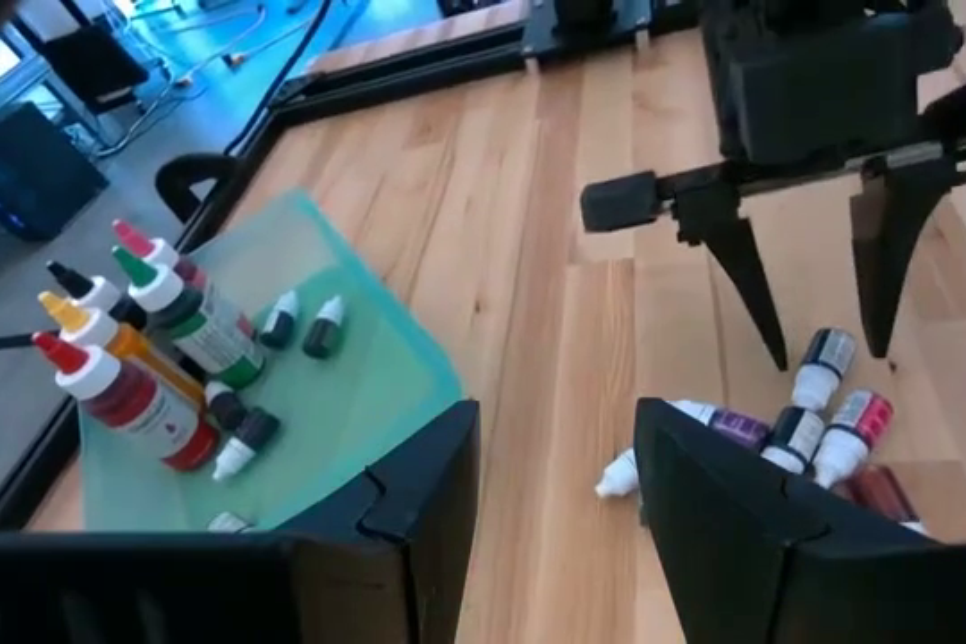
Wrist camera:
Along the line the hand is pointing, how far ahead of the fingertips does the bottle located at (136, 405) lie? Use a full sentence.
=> Measured along the approach axis, the fingertips are short of the bottle located at (136, 405) by 19.1 centimetres.
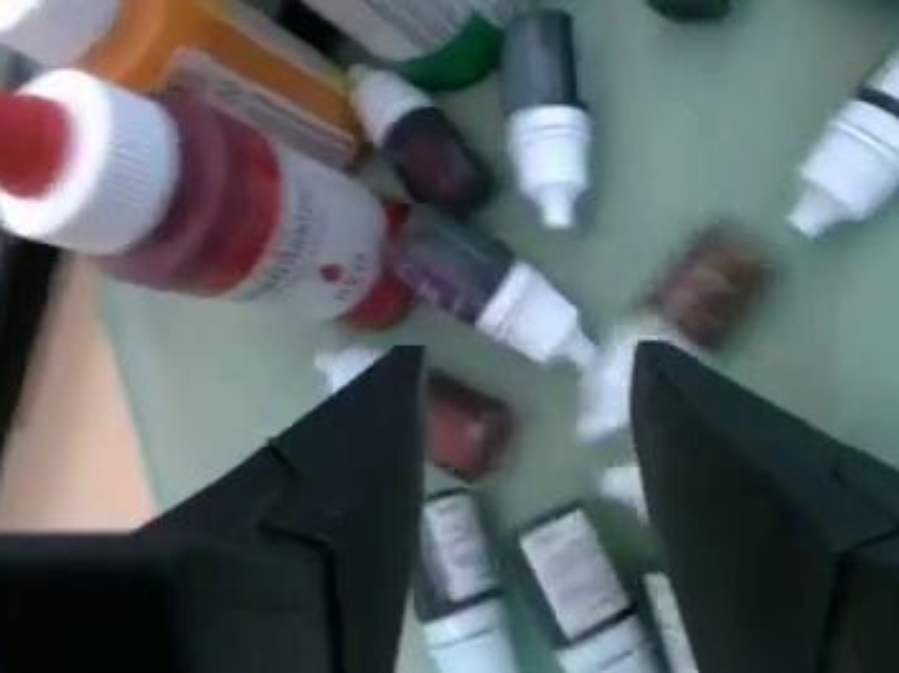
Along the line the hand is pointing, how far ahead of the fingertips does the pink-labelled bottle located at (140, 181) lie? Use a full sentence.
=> Measured along the approach axis, the fingertips are short of the pink-labelled bottle located at (140, 181) by 2.5 centimetres.
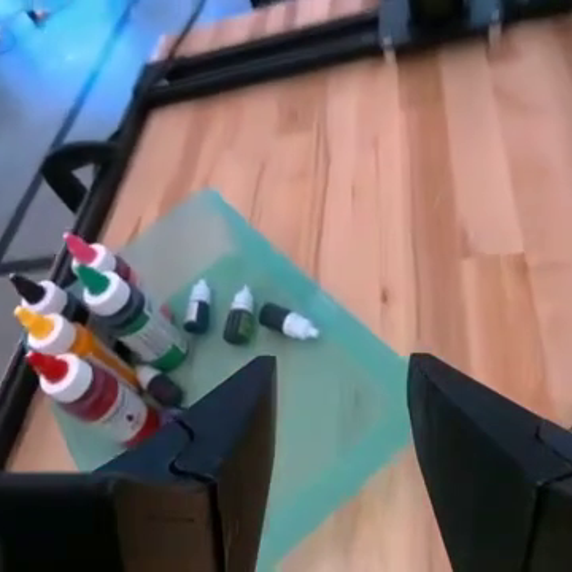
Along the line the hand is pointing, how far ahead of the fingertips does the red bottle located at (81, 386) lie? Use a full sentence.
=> Measured along the approach axis, the fingertips are short of the red bottle located at (81, 386) by 17.4 centimetres.
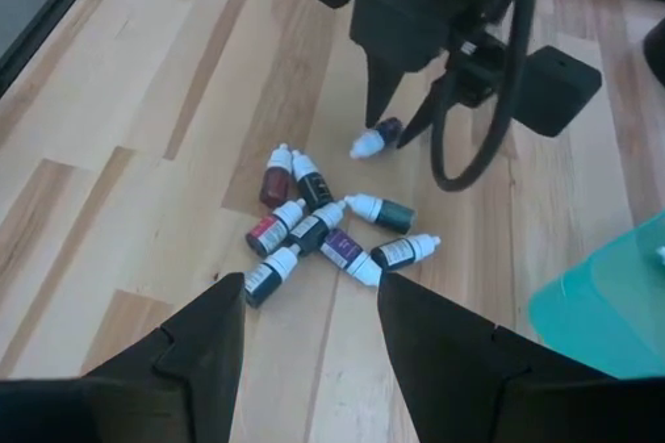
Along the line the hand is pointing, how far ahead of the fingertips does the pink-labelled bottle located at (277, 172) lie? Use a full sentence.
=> Measured along the approach axis, the fingertips are short of the pink-labelled bottle located at (277, 172) by 19.1 centimetres.
